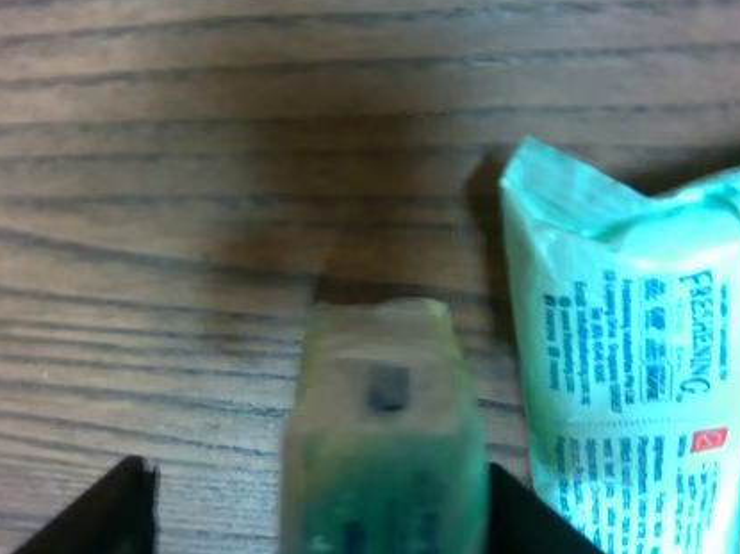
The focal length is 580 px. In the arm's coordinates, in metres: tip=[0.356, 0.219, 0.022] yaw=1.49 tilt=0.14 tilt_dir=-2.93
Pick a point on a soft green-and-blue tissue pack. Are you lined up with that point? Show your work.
Soft green-and-blue tissue pack: pixel (384, 483)
Where the gripper would land: (329, 490)
Error right in the image ≈ 0.008 m
Error up in the image ≈ 0.018 m
Image right, in the arm's axes = (cos(yaw), sin(yaw)) = (cos(1.49), sin(1.49)) = (0.081, 0.997)
Image up, in the arm's axes = (-sin(yaw), cos(yaw)) = (-0.997, 0.081)
Move = error right · image right + error up · image up = 0.008 · (0.081, 0.997) + 0.018 · (-0.997, 0.081) = (-0.017, 0.009) m
Target = tip + move = (0.356, 0.219) + (-0.017, 0.009) = (0.339, 0.228) m
Distance to move = √((-0.017)² + 0.009²) = 0.019 m
Lined up (within 0.02 m)? 0.019 < 0.02, so yes
